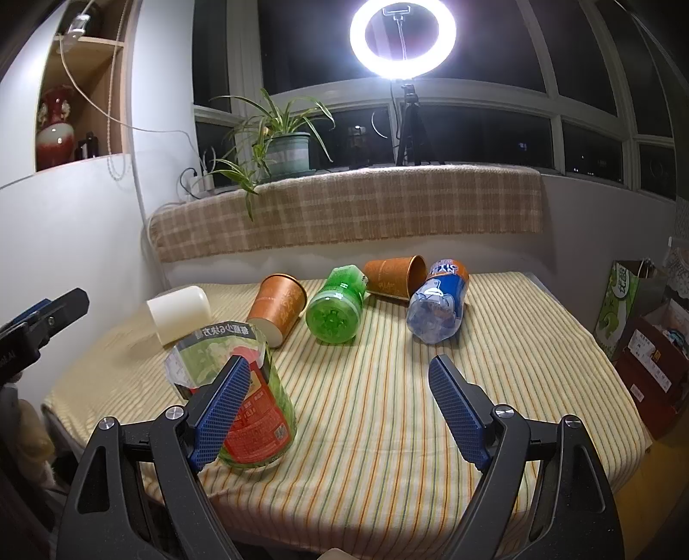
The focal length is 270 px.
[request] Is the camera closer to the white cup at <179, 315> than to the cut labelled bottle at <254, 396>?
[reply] no
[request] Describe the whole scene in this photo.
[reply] A black gripper with blue textured pads reaches over a table covered in a striped cloth, where cups and plastic containers are scattered, most of them lying on their sides. Behind the table, a potted plant and a lit ring light stand on a ledge draped with a plaid cloth. The windows behind them are dark, and shelves are visible on the left.
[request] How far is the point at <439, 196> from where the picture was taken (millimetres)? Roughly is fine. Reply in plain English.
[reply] Roughly 440 mm.
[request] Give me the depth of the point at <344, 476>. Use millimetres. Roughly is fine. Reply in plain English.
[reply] The depth is 160 mm.
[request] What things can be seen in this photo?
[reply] A white cup, two brown cups, plastic bottles and containers, a striped tablecloth, a potted plant, a ring light, a red and white vase, some boxes and a black gripper.
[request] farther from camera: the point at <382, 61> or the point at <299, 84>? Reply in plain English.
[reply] The point at <299, 84> is more distant.
